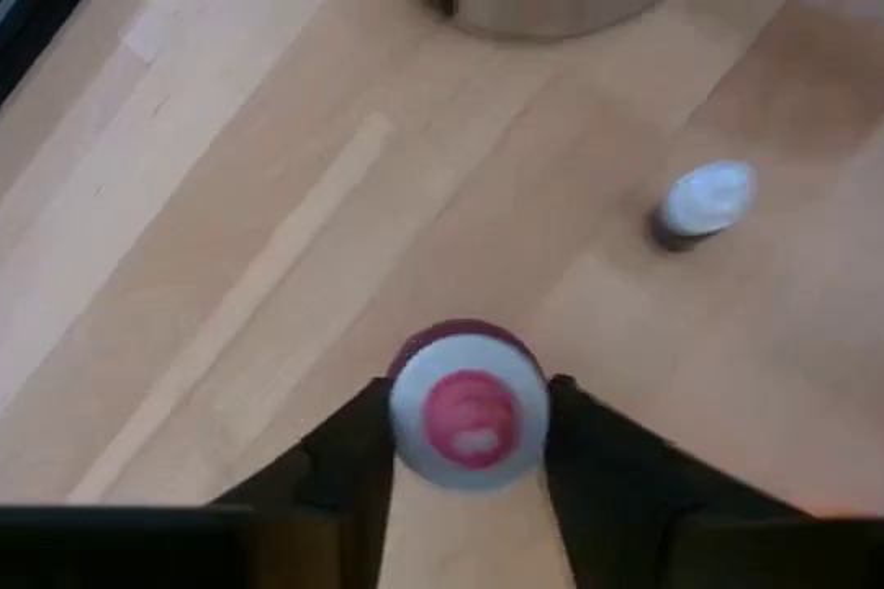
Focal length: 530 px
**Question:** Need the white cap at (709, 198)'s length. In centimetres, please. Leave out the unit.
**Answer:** 2.7

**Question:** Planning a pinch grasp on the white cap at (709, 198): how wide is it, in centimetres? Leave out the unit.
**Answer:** 1.8

